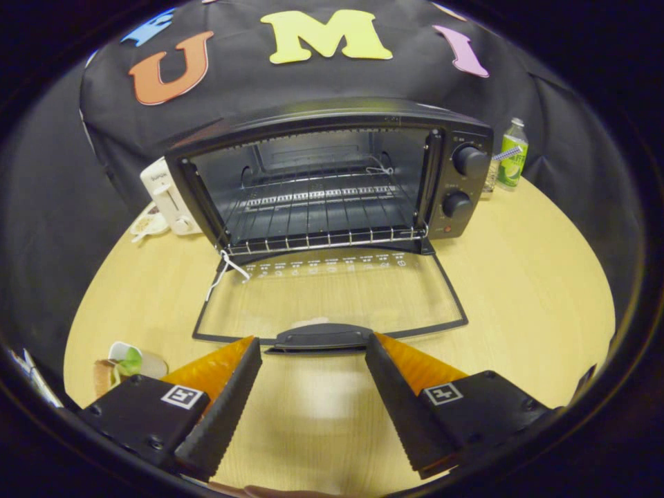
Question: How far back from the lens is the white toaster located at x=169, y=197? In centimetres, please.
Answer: Roughly 27.3 centimetres from the viewpoint.

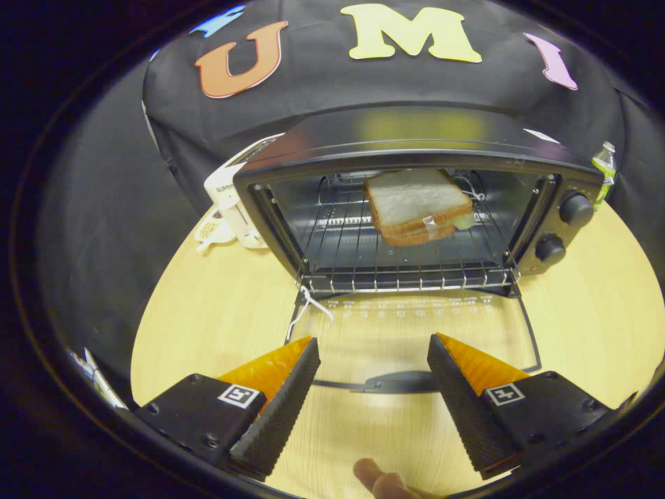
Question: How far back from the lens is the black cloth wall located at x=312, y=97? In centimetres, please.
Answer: Roughly 45.6 centimetres from the viewpoint.

